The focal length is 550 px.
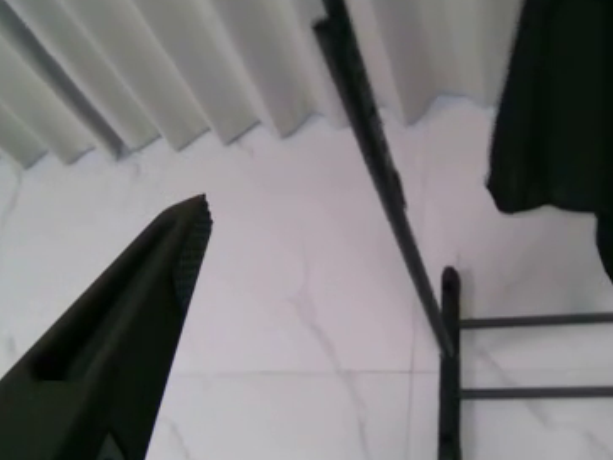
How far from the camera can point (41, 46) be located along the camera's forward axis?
4.895ft

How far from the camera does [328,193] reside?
1.366 m

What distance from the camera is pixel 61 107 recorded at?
158.6 cm

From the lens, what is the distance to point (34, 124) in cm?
167.3

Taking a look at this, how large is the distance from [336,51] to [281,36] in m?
0.883

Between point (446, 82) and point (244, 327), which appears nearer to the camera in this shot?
point (244, 327)

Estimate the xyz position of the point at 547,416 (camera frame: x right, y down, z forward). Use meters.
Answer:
(0.407, 0.315, 0.882)

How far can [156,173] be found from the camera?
161.1cm

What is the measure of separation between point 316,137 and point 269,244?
0.352m

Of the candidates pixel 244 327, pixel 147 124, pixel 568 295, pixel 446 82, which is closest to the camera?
pixel 568 295

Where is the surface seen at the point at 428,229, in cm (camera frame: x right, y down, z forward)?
(27.5, -0.1, 120.8)

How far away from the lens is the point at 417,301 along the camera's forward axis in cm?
110.0

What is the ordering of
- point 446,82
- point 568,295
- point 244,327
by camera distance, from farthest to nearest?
point 446,82 > point 244,327 > point 568,295

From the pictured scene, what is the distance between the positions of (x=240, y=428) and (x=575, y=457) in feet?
1.951

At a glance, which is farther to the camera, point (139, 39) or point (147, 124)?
point (147, 124)

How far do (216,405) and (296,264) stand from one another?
1.121 feet

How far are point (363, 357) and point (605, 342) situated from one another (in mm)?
445

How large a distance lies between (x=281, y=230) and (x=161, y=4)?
0.582m

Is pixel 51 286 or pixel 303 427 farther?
pixel 51 286

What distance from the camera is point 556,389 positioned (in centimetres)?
90.0

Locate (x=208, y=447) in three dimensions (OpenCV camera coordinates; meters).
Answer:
(-0.178, 0.407, 1.059)

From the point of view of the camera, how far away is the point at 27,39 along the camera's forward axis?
1466mm

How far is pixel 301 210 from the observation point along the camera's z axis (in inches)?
53.43
